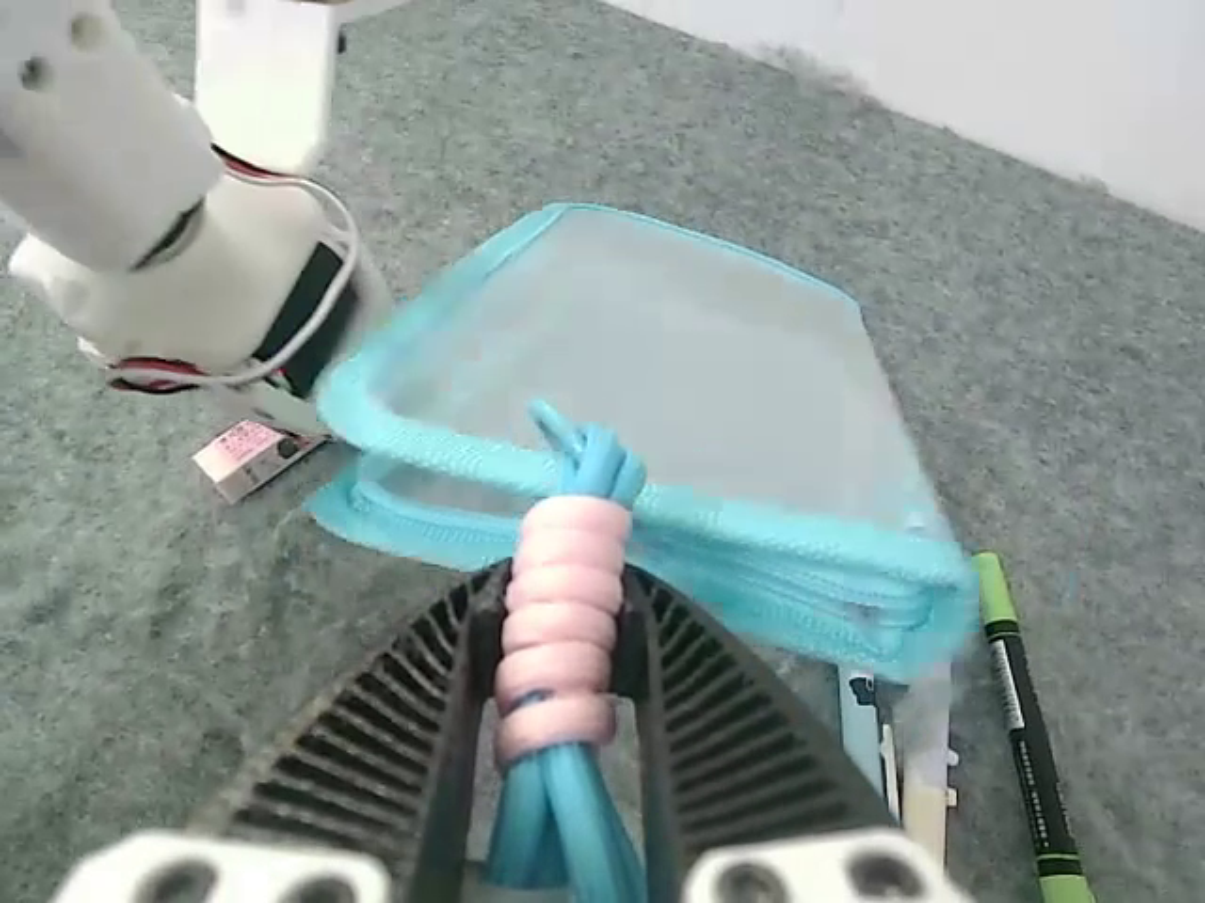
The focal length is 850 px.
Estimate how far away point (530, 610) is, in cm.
12.0
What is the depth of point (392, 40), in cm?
46.5
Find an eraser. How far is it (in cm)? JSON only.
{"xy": [249, 452], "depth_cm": 29.4}
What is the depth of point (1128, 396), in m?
0.33
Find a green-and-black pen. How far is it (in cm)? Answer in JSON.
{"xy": [1060, 873], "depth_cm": 23.2}
